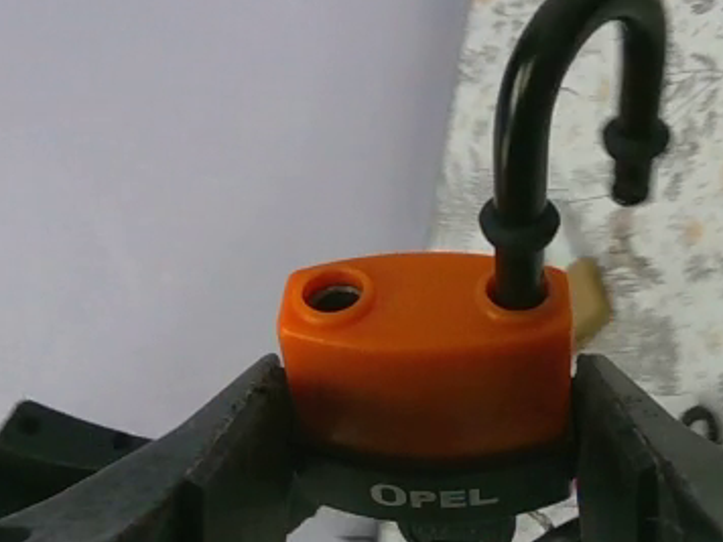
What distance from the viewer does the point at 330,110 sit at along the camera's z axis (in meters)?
0.86

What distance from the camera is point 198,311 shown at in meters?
0.83

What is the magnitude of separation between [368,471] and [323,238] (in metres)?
0.73

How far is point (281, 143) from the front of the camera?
84.1cm

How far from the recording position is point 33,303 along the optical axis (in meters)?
0.78

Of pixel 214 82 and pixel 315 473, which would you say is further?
pixel 214 82

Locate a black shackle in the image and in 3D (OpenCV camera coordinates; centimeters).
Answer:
(524, 116), at (1.9, -1.8, 10.2)

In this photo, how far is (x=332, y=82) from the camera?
85.4cm

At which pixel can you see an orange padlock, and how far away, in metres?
(429, 350), 0.123 metres

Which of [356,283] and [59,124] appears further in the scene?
[59,124]

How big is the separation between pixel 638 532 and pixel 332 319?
54 millimetres

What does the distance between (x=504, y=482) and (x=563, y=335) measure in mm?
25

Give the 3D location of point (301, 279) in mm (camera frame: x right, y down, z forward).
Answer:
(-9, 1, 136)

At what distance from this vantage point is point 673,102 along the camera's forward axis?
51.9 centimetres

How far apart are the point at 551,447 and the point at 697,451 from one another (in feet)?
0.12

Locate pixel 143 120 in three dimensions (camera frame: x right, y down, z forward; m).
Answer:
(-0.191, -0.133, 0.796)

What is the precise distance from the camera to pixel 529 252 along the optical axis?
0.384 feet

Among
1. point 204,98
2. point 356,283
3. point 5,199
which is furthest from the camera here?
point 204,98

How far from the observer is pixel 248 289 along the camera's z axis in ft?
2.76
